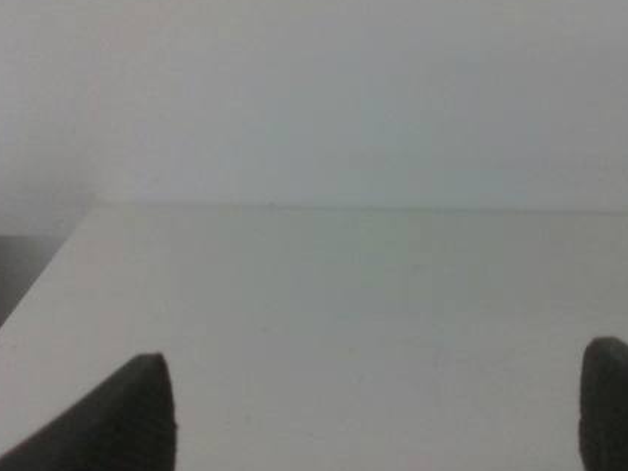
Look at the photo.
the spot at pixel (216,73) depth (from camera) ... 61.5 centimetres.
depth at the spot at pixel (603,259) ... 55.8 centimetres.
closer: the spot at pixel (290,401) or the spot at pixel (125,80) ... The spot at pixel (290,401).
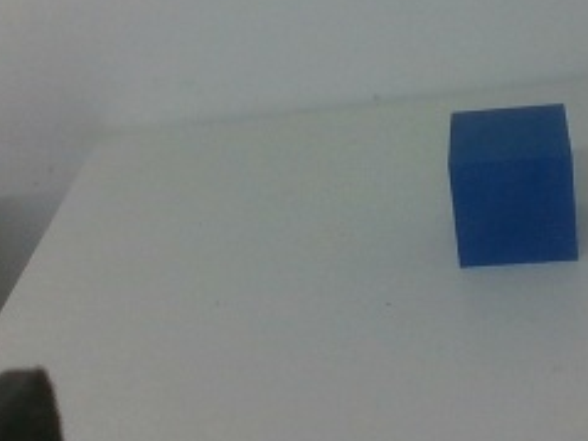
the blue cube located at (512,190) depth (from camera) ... 45.1 centimetres.
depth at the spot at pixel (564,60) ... 63.1 centimetres.
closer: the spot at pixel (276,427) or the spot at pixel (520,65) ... The spot at pixel (276,427).
